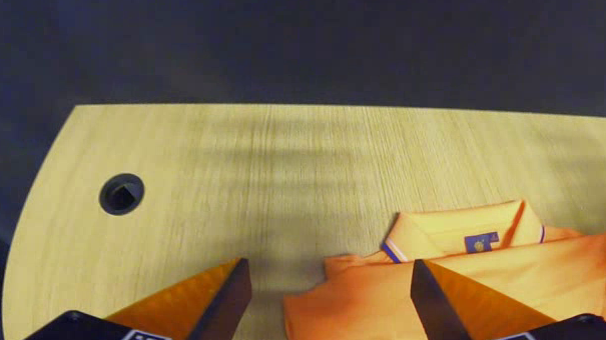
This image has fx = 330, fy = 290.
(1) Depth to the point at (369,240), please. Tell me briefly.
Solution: It's roughly 0.292 m from the lens.
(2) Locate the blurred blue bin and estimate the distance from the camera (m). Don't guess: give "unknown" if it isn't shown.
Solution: unknown
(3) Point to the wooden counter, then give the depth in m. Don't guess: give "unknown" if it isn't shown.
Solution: (291,171), 0.338 m
